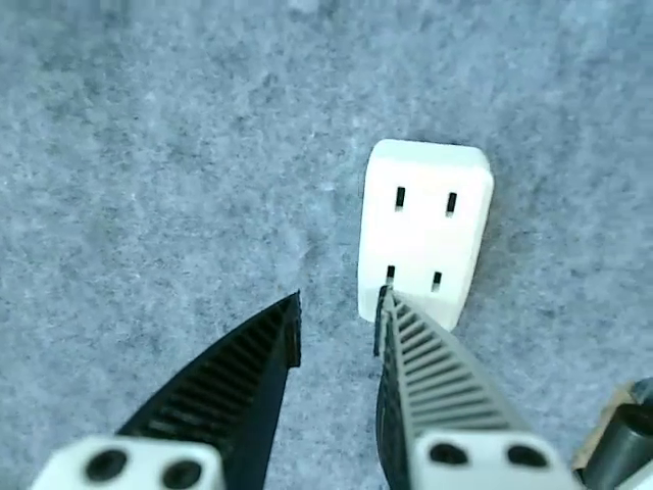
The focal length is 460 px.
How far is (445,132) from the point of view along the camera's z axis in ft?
0.414

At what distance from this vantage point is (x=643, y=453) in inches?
6.15

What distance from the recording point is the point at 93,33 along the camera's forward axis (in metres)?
0.120

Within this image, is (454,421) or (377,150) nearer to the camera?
(454,421)

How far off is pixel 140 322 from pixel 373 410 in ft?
0.289

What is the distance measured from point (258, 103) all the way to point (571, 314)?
11.6cm

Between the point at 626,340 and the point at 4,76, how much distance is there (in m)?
0.201

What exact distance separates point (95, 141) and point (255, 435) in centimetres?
9.3

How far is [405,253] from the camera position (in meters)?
0.123

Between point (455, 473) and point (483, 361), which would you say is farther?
point (483, 361)

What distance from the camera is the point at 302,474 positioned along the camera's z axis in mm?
184

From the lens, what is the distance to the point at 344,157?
0.131m

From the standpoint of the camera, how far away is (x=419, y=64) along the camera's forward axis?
11.9 centimetres

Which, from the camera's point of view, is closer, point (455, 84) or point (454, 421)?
point (454, 421)

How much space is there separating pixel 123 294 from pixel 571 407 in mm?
158

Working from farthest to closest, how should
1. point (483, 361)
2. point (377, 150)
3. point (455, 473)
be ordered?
point (483, 361) → point (377, 150) → point (455, 473)

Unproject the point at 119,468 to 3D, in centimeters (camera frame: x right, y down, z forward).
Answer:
(-3.3, 3.5, 7.3)

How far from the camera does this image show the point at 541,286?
0.144 m

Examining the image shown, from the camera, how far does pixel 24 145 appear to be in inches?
5.24

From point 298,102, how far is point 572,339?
0.375ft

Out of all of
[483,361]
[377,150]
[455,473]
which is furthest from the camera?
[483,361]

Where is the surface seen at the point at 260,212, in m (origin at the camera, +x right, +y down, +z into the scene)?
(-0.021, -0.011, 0.139)

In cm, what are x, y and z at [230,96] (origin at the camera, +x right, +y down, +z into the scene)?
(-2.7, -4.1, 12.5)
